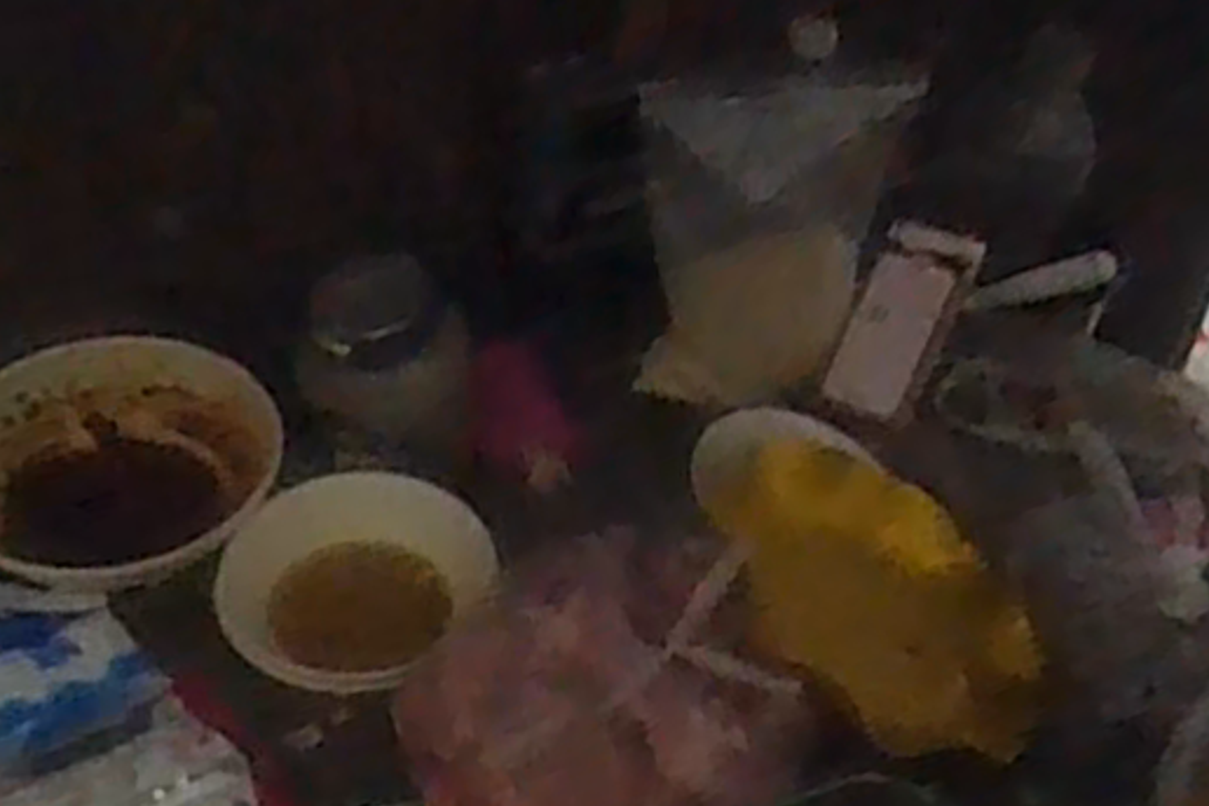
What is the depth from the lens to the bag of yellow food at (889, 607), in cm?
87.0
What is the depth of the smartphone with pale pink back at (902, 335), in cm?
97.0
